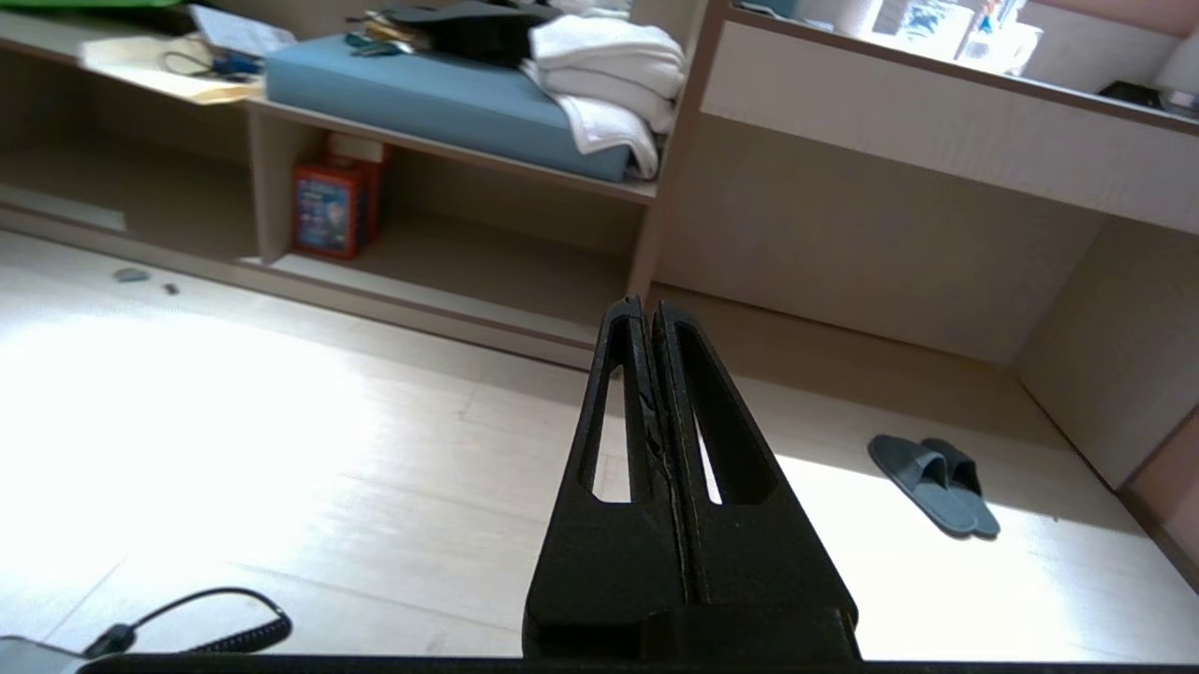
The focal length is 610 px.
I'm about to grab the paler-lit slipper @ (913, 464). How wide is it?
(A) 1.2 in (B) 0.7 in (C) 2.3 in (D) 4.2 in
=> D
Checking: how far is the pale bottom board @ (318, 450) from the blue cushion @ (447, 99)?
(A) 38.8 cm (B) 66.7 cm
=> B
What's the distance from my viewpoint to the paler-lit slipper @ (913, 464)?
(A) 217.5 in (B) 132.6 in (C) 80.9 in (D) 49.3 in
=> D
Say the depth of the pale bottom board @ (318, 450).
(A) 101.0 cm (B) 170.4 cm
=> A
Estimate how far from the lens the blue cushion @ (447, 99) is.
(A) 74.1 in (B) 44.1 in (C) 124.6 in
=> B
